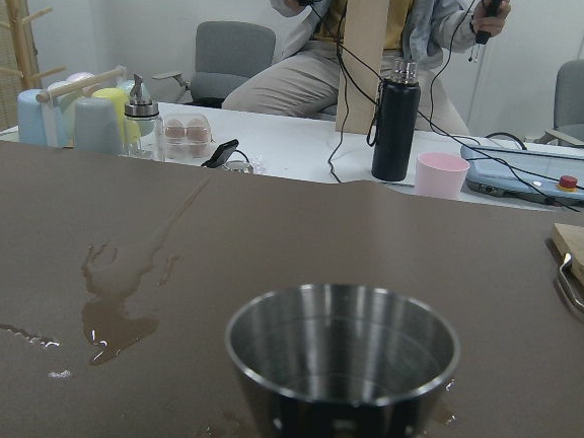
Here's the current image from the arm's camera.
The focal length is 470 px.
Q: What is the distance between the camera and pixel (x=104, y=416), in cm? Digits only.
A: 29.3
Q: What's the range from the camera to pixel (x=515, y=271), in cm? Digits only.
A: 47.2
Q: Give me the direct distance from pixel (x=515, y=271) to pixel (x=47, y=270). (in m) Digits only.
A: 0.448
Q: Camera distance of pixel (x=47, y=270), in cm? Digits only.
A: 42.8
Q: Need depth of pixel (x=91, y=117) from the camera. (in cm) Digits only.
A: 72.1
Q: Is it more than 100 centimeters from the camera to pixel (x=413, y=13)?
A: Yes.
